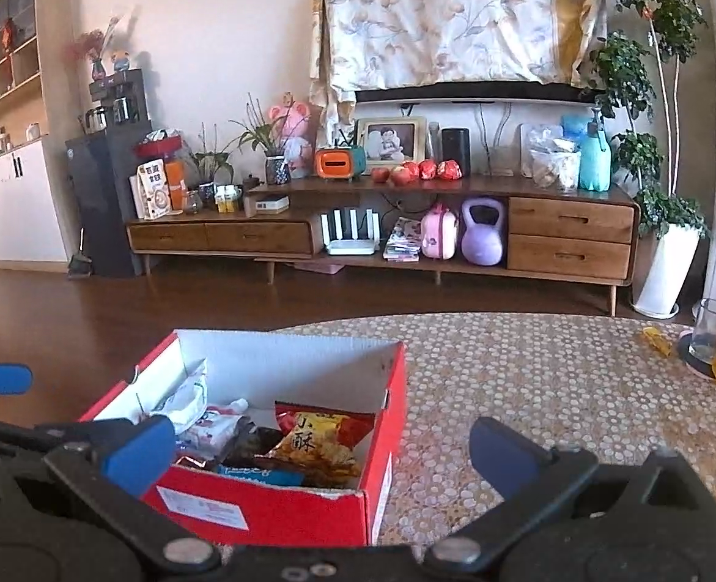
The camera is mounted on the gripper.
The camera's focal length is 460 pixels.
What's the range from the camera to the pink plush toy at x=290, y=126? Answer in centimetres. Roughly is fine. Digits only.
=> 206
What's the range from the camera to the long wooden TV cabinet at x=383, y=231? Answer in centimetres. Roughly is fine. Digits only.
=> 206
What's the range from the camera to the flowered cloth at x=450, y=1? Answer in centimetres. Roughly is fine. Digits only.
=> 155
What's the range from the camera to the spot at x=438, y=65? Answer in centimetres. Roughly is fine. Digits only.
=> 169
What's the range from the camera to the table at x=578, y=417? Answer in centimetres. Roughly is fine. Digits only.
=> 48
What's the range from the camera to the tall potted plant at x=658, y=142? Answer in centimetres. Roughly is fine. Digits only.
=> 148
